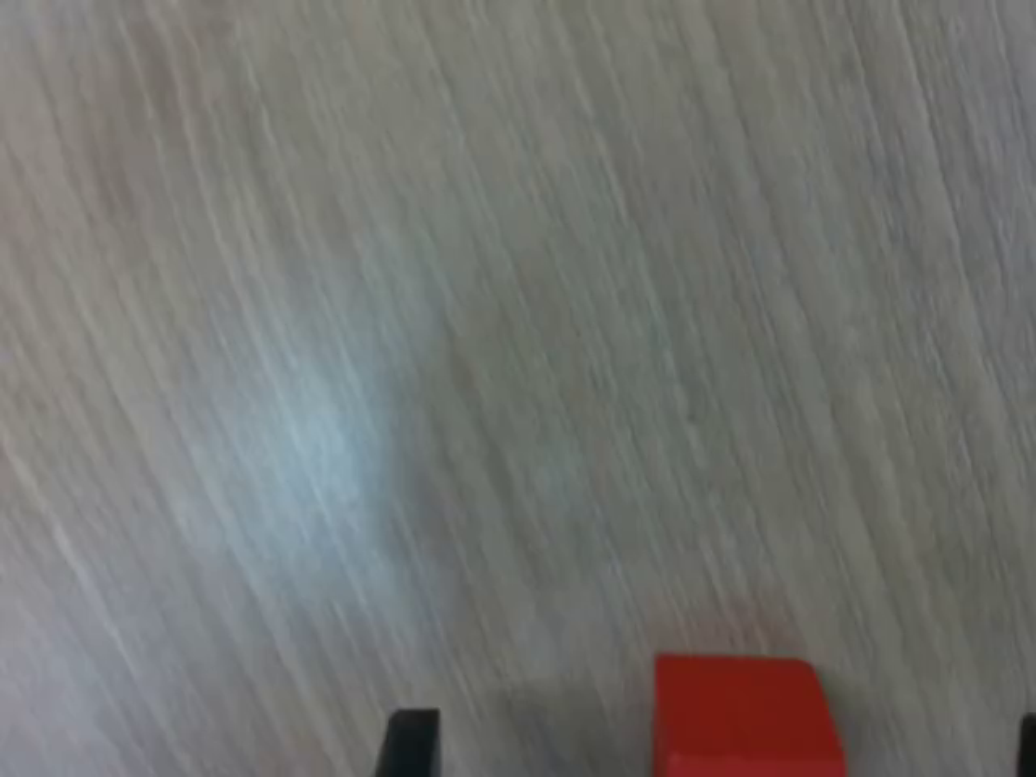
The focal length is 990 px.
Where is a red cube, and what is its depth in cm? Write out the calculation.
Position in the image: (732, 716)
Endpoints: (656, 716), (829, 716)
Apparent span = 829 - 656 = 173 px
Physical span ~ 2.6 cm
Depth = focal length * physical span / apparent span = 990 * 2.6 / 173 = 14.9 cm
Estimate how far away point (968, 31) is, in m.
0.13
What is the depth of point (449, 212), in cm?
14.5
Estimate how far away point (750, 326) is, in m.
0.15
